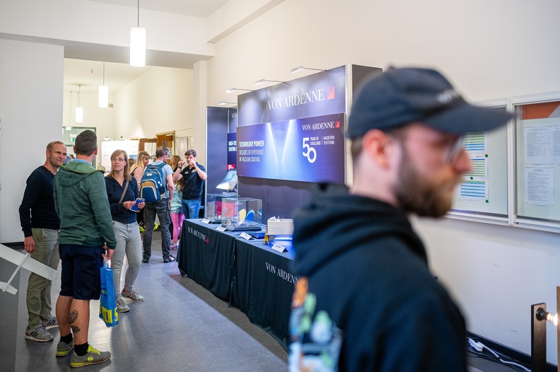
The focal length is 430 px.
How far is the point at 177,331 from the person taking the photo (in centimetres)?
352

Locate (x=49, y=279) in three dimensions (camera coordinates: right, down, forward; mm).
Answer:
(-1752, 711, 3279)

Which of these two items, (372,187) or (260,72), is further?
(260,72)

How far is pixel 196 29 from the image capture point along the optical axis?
25.0ft

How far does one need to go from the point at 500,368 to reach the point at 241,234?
2331 mm

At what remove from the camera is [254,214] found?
183 inches

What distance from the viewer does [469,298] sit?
326cm

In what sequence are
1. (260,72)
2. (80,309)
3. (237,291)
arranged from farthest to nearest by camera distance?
(260,72), (237,291), (80,309)

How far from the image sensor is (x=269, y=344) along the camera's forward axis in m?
3.27

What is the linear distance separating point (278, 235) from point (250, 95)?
111 inches

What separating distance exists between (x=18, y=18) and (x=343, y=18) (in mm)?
5042

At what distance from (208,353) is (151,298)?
1.51m

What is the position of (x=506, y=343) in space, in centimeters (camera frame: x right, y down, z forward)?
(157, 109, 299)

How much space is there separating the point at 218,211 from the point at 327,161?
4.95 feet

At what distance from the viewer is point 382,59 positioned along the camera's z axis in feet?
13.2

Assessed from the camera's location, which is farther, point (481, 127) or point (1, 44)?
point (1, 44)

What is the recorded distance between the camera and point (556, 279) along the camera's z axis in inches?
106

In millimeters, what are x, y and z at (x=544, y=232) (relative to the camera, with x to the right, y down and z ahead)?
(1683, 294, 2746)

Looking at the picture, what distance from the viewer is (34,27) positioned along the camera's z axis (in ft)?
21.6

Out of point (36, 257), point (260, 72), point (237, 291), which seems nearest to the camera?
point (36, 257)

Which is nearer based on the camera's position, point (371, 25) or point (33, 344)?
point (33, 344)

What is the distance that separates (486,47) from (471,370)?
86.9 inches

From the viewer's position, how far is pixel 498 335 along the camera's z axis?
3.05 m
